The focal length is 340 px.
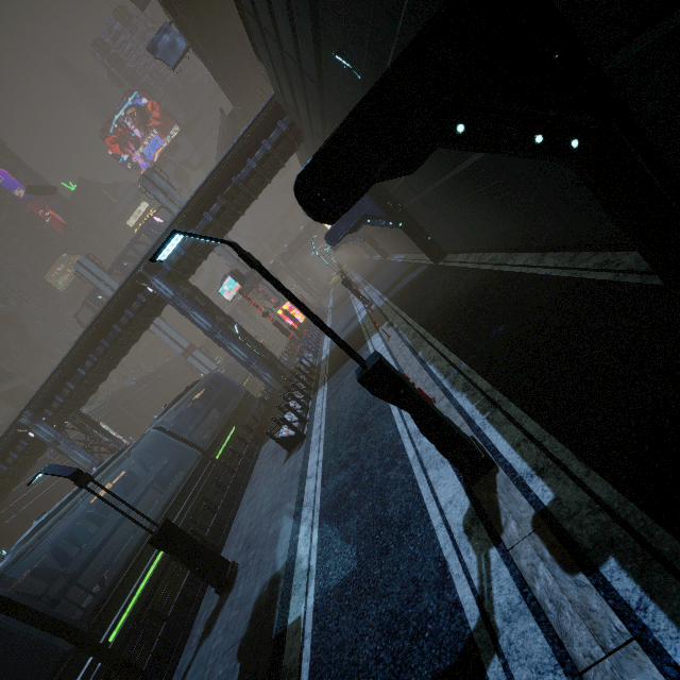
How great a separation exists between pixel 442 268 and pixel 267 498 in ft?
39.1

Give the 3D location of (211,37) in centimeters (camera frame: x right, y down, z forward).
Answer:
(-1053, -2487, 2797)

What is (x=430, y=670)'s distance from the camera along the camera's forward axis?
3854 mm

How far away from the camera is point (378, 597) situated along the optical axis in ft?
16.9

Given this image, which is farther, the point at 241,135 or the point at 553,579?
the point at 241,135

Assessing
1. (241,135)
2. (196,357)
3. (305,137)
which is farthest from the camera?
(196,357)

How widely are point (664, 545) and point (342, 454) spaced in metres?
7.31

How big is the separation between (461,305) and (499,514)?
7.21m

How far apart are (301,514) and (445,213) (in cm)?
1133

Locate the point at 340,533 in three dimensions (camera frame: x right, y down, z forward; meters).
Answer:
(0.01, 4.01, 7.04)

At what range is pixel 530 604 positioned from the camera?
3.59 m

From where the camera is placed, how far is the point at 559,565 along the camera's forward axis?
141 inches

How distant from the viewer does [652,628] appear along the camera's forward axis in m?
2.81

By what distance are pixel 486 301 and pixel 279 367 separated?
687 inches

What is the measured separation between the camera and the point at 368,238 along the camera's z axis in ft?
110

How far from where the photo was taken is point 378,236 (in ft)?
103

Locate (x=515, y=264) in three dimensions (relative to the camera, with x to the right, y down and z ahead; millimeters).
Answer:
(5047, -2180, 9758)

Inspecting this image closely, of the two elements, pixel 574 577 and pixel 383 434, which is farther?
pixel 383 434

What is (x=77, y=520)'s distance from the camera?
41.7ft

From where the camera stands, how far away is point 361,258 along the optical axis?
61781 mm

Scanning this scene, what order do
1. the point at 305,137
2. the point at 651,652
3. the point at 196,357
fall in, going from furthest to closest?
the point at 196,357 > the point at 305,137 > the point at 651,652

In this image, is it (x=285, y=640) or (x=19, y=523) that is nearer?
(x=285, y=640)

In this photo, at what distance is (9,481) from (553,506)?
3536 centimetres
